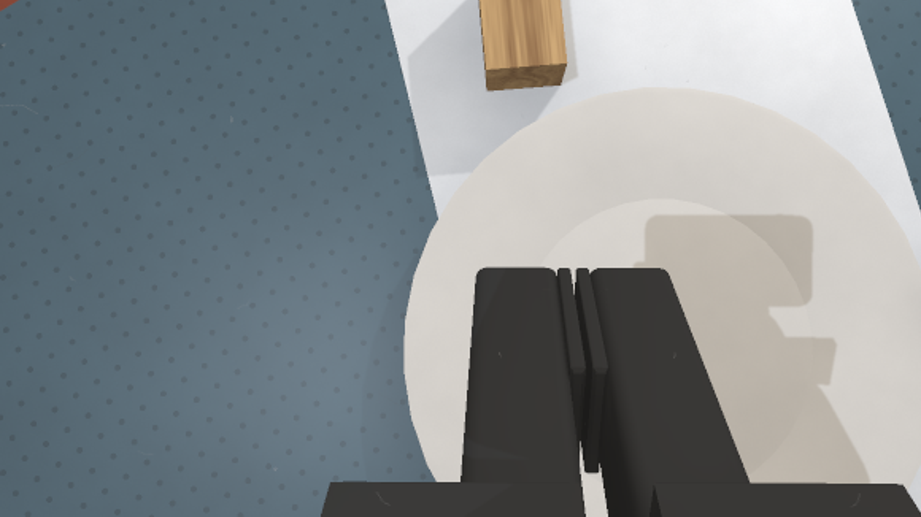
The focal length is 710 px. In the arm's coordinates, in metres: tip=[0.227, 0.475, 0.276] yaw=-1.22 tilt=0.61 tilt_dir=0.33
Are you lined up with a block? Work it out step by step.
Block: pixel (521, 21)
Going straight down, the gripper lands at: (516, 318)
Error right in the image ≈ 0.001 m
Error up in the image ≈ 0.141 m
Image right, in the arm's axes = (cos(yaw), sin(yaw)) = (cos(-1.22), sin(-1.22)) = (0.344, -0.939)
Image up, in the arm's axes = (-sin(yaw), cos(yaw)) = (0.939, 0.344)
Move = error right × image right + error up × image up = 0.001 × (0.344, -0.939) + 0.141 × (0.939, 0.344) = (0.133, 0.048) m
Target = tip + move = (0.227, 0.475) + (0.133, 0.048) = (0.360, 0.523) m
Distance to move = √(0.133² + 0.048²) = 0.141 m
Lined up (within 0.02 m)? 0.141 ≥ 0.02, so no
